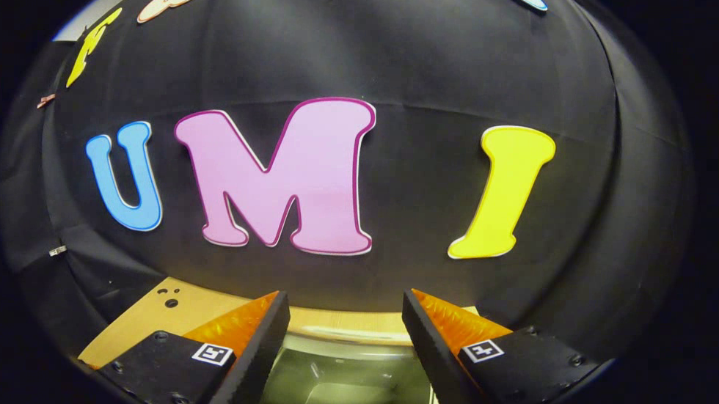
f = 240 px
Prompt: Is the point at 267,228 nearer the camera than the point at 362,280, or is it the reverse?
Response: The point at 267,228.

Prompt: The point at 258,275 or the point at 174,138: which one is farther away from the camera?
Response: The point at 258,275.

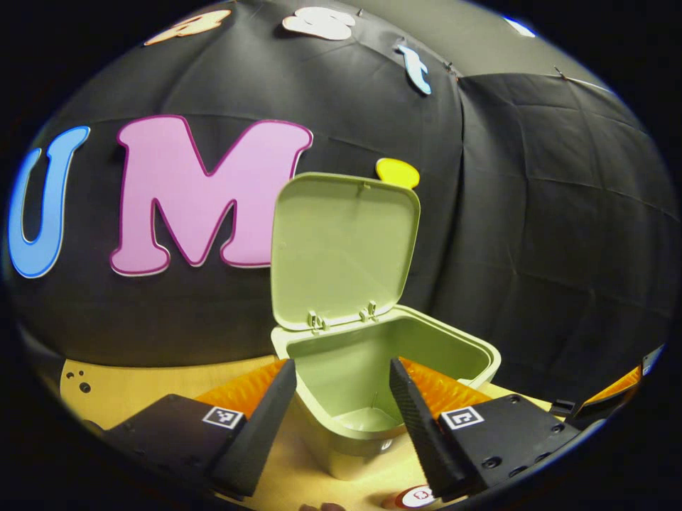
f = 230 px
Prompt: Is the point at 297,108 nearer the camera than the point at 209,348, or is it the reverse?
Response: The point at 297,108.

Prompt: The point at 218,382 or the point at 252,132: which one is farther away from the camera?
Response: The point at 218,382.

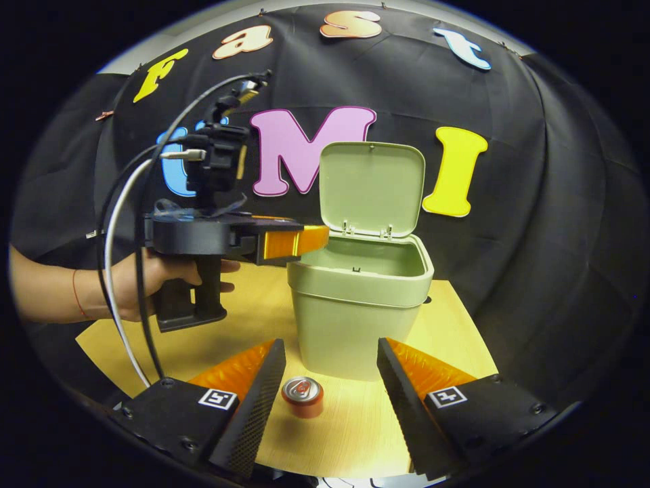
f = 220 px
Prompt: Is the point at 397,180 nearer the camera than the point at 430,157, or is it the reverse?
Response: The point at 397,180.

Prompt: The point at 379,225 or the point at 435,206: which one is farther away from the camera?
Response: The point at 435,206.

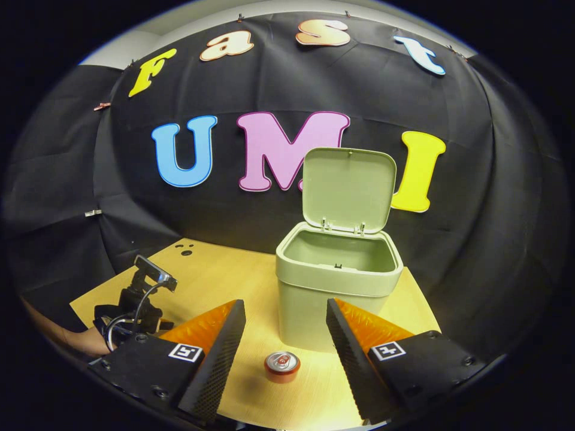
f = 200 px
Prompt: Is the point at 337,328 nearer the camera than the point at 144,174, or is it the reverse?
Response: The point at 337,328.

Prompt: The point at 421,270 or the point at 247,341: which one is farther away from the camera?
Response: The point at 421,270.

